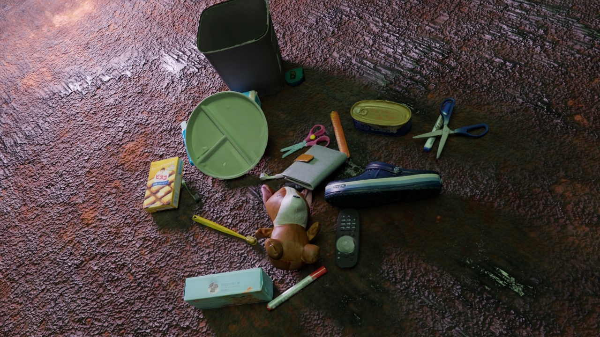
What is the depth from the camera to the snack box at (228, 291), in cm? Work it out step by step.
Edge pixels: (183, 294), (272, 283)
True size across the view: about 18.8 cm
Size in the image = sqrt((272 - 183)^2 + (294 - 283)^2) = 90 px
Focal length: about 430 px
Distance = focal length * true size / size in the image = 430 * 18.8 / 90 = 89.8 cm
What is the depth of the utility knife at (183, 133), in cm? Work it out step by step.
Edge pixels: (183, 121), (190, 165)
True size across the view: about 12.5 cm
Size in the image = sqrt((190 - 183)^2 + (165 - 121)^2) = 45 px
Distance = focal length * true size / size in the image = 430 * 12.5 / 45 = 119.4 cm
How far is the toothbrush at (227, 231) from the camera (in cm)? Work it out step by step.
Edge pixels: (192, 216), (257, 242)
True size across the view: about 16.7 cm
Size in the image = sqrt((257 - 192)^2 + (242 - 216)^2) = 70 px
Distance = focal length * true size / size in the image = 430 * 16.7 / 70 = 102.6 cm
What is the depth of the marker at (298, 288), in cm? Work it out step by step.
Edge pixels: (267, 308), (325, 267)
True size across the view: about 14.8 cm
Size in the image = sqrt((325 - 267)^2 + (308 - 267)^2) = 71 px
Distance = focal length * true size / size in the image = 430 * 14.8 / 71 = 89.6 cm
